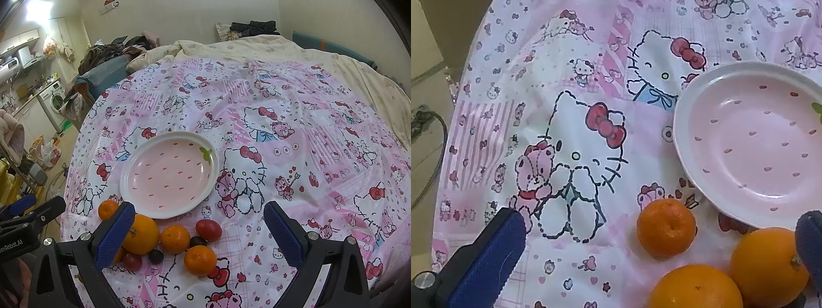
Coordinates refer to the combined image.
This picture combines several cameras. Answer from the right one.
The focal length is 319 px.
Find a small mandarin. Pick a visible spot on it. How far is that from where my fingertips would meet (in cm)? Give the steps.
Where the fingertips would meet: at (658, 204), depth ≈ 13.1 cm
Small mandarin: at (666, 229), depth ≈ 21.9 cm
Ahead = object depth - fingertip depth = 21.9 - 13.1 = 8.8 cm
Right of the fingertips ≈ 0.5 cm
Down from the fingertips ≈ 4.3 cm
Total distance = √(ahead² + right² + down²) = √(8.8² + 0.5² + 4.3²) = 9.8 cm
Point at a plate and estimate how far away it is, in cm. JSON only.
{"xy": [694, 105], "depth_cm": 32.0}
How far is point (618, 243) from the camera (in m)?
0.23
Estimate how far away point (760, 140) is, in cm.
31.8
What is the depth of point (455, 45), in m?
0.76
